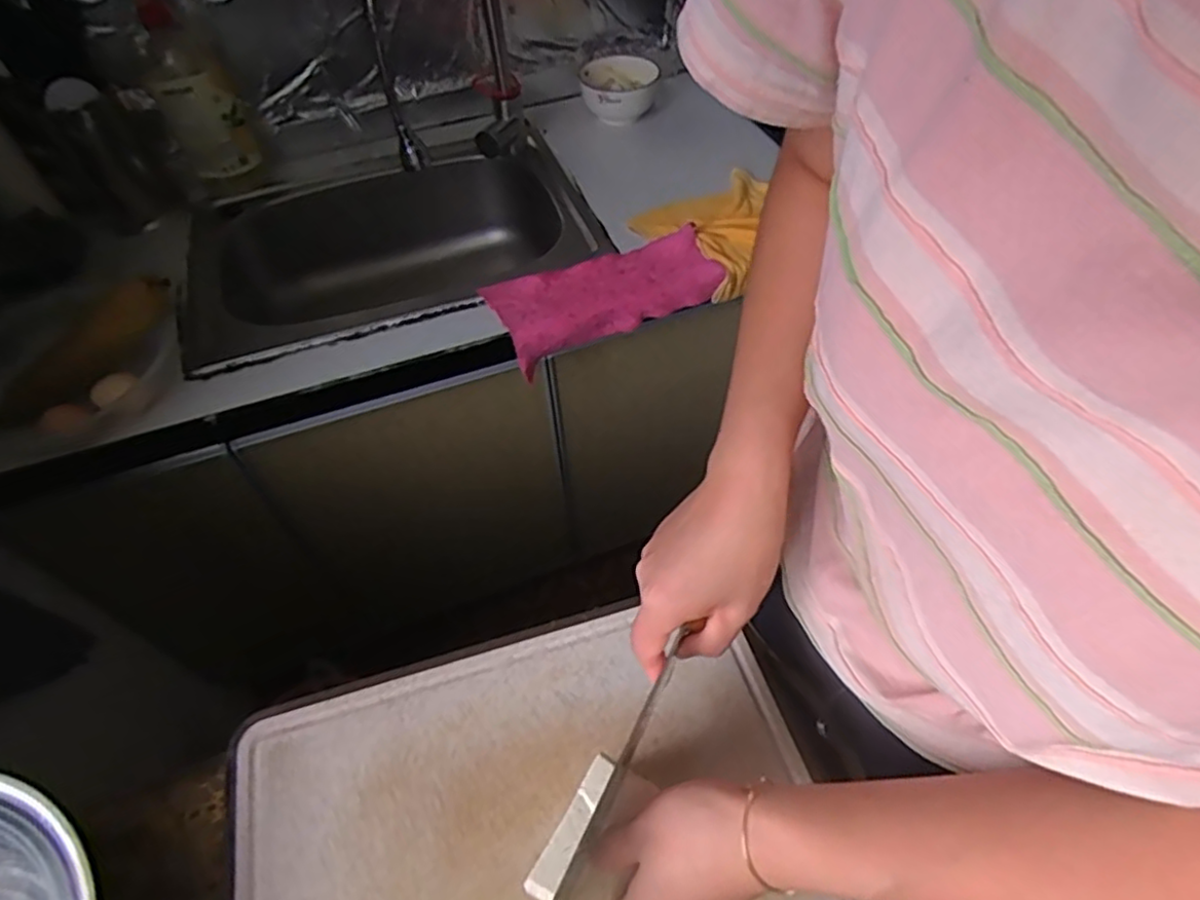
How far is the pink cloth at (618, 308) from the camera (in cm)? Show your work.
Edge pixels: (516, 358), (722, 266)
Real span: about 28.4 cm
Apparent span = sqrt((722 - 516)^2 + (358 - 266)^2) = 226 px
Focal length: about 670 px
Depth = focal length * real span / apparent span = 670 * 28.4 / 226 = 84.2 cm
